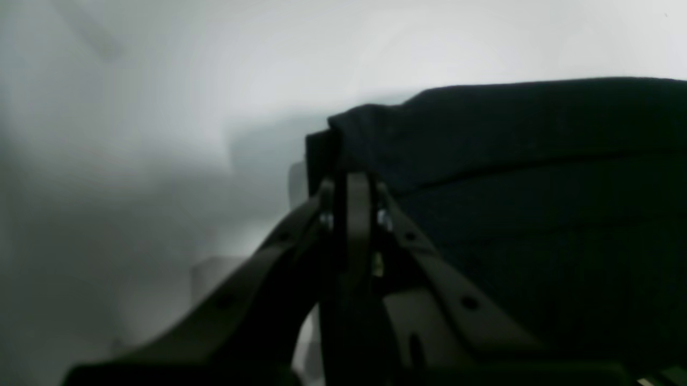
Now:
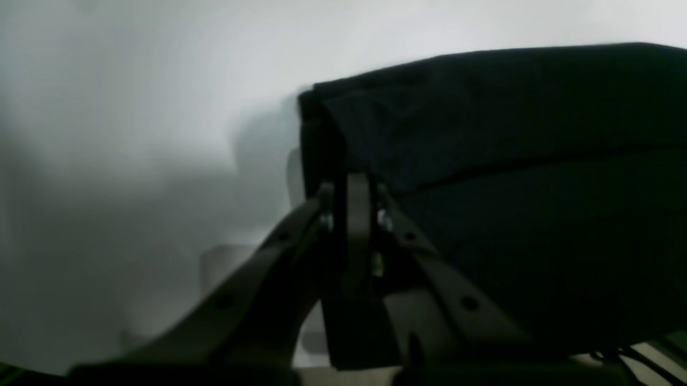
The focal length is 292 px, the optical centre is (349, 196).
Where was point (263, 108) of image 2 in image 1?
[263, 118]
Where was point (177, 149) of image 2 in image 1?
[175, 155]
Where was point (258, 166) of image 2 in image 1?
[256, 175]
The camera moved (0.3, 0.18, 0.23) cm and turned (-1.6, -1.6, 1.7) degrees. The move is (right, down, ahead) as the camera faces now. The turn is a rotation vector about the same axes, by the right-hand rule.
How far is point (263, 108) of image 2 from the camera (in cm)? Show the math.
Same point in image 1: (263, 118)
Lens distortion: small
Corrected for the turn = (263, 118) rotated by (1.6, 1.6, -1.7) degrees = (269, 112)
Parallax in x = 269 − 263 = 6 px, too small to triangulate
Estimated depth ≈ 17.3 cm
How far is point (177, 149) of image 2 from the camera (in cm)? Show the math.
Same point in image 1: (175, 155)
Lens distortion: small
Corrected for the turn = (175, 155) rotated by (1.6, 1.6, -1.7) degrees = (184, 152)
Parallax in x = 184 − 177 = 7 px, too small to triangulate
Estimated depth ≈ 18.0 cm
